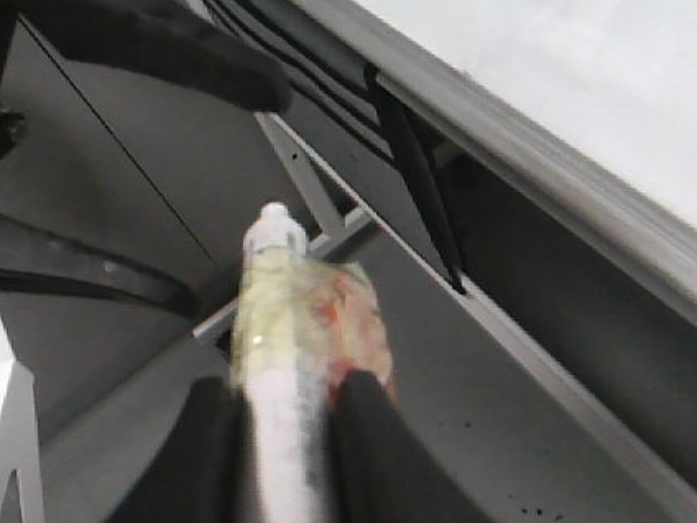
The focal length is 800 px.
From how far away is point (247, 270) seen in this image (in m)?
0.146

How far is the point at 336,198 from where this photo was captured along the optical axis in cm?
132.6

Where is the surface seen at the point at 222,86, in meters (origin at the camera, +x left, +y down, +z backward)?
(0.028, -0.039, -0.177)

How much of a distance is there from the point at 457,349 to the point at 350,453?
45.71 inches

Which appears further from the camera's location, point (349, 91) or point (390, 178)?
point (390, 178)

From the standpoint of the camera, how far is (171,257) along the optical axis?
51.58 inches

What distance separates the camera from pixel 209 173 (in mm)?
1226

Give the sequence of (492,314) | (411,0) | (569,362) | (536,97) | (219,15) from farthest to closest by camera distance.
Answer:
(219,15) → (492,314) → (569,362) → (411,0) → (536,97)

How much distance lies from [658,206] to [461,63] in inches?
4.13

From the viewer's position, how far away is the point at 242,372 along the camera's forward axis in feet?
0.368

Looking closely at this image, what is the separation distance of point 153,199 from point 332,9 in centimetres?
86.5

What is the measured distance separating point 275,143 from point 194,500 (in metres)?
1.091

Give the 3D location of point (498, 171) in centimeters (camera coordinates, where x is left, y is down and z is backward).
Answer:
(-6.1, -3.7, -33.4)

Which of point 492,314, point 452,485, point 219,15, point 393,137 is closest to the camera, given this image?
point 452,485

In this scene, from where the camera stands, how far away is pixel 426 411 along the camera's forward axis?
3.942ft

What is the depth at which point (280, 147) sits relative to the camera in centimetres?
115.6

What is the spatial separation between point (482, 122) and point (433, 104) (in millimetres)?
29

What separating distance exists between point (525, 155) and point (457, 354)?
947 millimetres

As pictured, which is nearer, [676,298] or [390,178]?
[676,298]

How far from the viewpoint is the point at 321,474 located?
0.093 metres

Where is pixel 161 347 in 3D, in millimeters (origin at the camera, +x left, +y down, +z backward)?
(326, 151, -1394)

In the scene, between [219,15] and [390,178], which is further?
[219,15]

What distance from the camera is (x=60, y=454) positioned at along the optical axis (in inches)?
54.52
